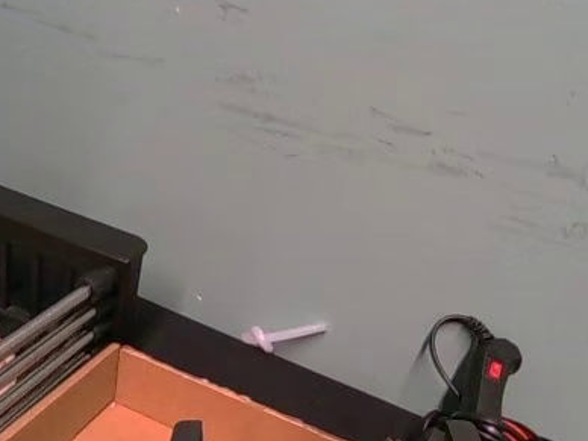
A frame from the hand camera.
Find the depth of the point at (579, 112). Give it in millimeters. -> 318 millimeters
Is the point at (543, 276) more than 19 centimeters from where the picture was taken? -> yes
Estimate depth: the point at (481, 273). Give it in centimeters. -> 36.1 centimeters
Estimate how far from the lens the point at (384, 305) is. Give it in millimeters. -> 392 millimeters
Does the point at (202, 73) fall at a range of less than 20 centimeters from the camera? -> no
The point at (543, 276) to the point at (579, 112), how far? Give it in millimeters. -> 95 millimeters
